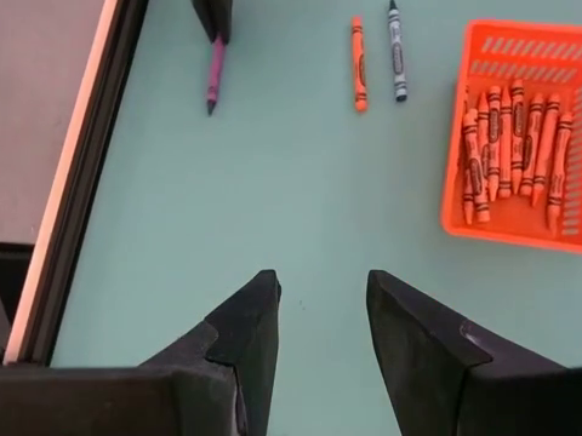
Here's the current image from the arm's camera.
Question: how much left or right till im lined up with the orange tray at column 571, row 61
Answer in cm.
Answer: 19.9 centimeters right

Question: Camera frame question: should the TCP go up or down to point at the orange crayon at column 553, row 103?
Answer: up

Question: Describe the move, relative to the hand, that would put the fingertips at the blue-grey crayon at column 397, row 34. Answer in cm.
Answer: 8.2 centimeters right, 9.0 centimeters up and 26.4 centimeters forward

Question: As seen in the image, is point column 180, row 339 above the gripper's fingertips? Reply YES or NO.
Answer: NO

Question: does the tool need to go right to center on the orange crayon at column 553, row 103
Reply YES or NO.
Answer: YES

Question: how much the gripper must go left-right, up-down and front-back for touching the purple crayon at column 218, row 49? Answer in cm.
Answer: 7.0 centimeters left, 8.0 centimeters up and 27.8 centimeters forward

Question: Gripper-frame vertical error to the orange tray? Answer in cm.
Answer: 6.8 centimeters up

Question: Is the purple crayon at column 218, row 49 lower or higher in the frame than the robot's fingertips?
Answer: higher

